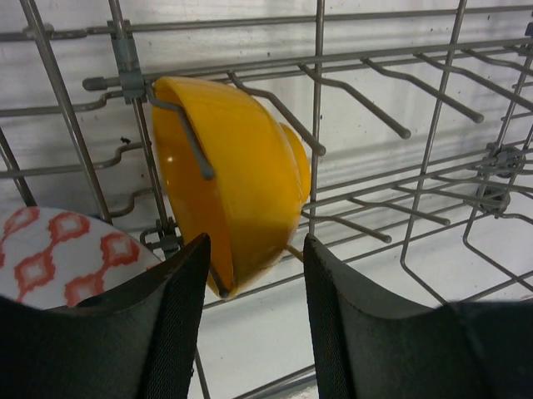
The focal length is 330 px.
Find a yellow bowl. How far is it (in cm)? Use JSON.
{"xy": [246, 208], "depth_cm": 12.7}
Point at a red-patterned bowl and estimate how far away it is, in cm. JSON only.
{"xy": [62, 257], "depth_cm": 13.2}
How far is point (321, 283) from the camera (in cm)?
10.3
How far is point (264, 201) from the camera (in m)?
0.133
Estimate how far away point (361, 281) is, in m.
0.090
